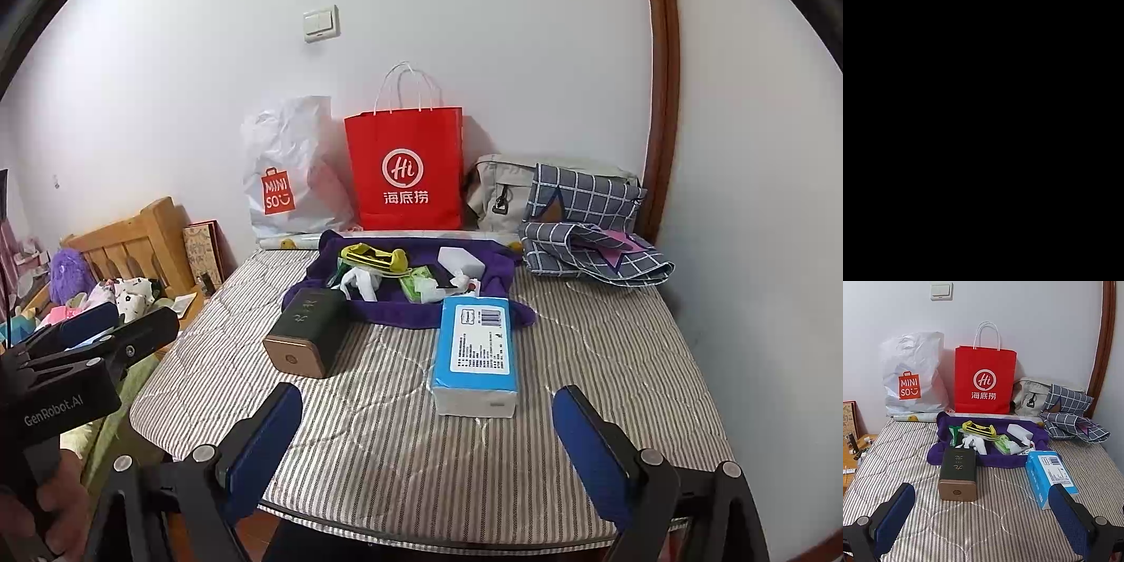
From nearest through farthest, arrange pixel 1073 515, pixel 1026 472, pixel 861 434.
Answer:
pixel 1073 515 < pixel 1026 472 < pixel 861 434

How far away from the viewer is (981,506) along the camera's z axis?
34.9 cm

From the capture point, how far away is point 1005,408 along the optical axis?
70.3 centimetres

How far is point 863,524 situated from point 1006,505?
351mm

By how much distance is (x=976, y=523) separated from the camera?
311mm

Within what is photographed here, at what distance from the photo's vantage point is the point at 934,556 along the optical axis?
0.772 ft

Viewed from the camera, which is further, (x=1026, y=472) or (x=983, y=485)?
(x=1026, y=472)

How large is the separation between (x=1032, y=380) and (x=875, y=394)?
0.73 m

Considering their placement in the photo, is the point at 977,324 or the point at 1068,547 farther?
the point at 977,324

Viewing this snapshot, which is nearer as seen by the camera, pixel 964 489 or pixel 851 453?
pixel 964 489

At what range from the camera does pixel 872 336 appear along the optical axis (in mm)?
583

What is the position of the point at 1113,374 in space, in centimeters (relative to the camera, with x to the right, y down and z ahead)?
(64.8, -25.7, 65.2)

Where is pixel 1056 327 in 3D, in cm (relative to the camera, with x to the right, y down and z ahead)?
(33.8, -44.4, 65.4)

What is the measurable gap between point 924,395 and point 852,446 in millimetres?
466

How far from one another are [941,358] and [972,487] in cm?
56.4

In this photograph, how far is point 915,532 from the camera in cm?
27.2

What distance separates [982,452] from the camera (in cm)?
47.4

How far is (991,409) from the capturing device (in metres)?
0.70

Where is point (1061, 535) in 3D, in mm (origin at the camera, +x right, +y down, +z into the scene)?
(177, 248, 288)

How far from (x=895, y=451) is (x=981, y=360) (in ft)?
1.41

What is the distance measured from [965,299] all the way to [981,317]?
107 mm

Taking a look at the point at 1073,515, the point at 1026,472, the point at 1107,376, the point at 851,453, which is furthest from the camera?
the point at 1107,376

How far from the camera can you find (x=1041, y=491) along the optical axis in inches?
13.69
